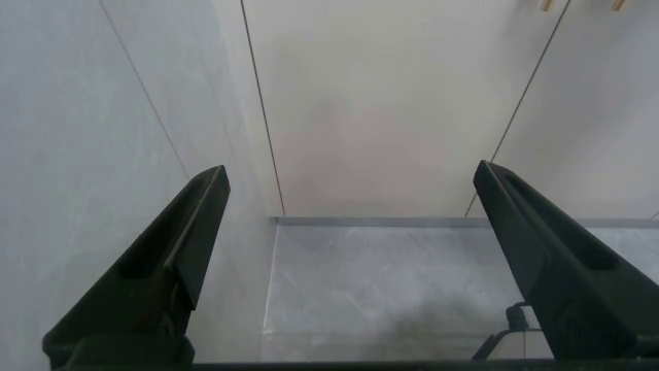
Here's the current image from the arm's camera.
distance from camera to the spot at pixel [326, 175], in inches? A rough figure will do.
25 in

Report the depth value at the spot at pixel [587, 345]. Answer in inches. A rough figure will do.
3 in

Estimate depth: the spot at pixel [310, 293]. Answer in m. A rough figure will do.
0.71 m

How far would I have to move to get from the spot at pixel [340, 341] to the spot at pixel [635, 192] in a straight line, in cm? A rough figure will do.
67 cm

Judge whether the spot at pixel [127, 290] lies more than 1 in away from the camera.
yes

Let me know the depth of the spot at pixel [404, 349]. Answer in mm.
640 mm

